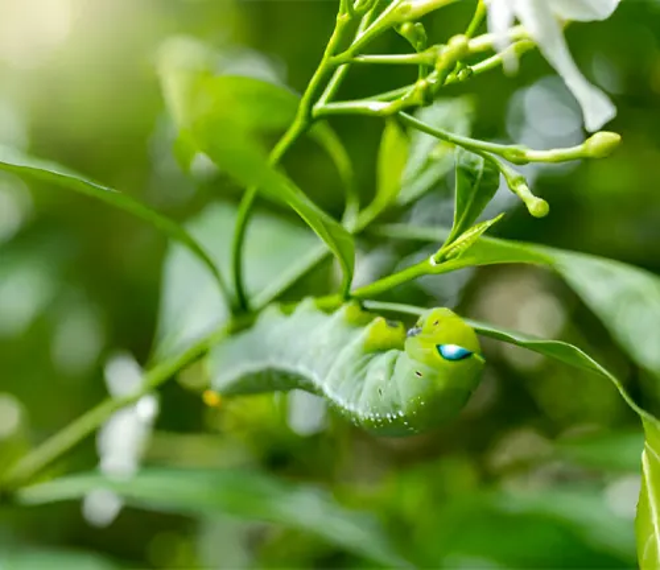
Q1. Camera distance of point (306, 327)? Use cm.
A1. Around 23.6 centimeters.

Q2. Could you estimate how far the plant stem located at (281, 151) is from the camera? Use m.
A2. Its depth is about 0.219 meters.

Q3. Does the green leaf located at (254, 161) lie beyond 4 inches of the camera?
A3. yes

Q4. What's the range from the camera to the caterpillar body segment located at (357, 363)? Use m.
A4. Approximately 0.221 meters.

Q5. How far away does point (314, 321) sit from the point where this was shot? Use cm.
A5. Looks like 23.4 centimeters.

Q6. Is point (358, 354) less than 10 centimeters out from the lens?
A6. no

